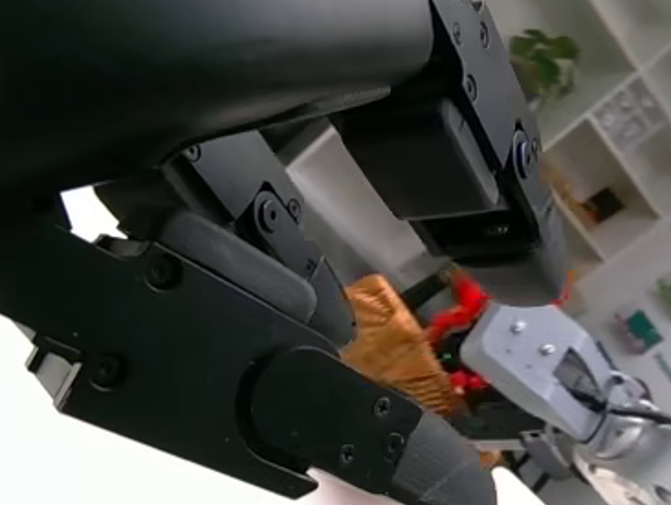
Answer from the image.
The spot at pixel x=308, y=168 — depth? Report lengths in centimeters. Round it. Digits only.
364
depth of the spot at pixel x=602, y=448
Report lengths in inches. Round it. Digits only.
16
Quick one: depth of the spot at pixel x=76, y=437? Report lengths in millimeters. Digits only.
400
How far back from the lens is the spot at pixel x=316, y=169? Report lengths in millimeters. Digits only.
3649
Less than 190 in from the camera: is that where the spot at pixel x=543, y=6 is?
Yes
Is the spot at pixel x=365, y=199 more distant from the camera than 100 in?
Yes
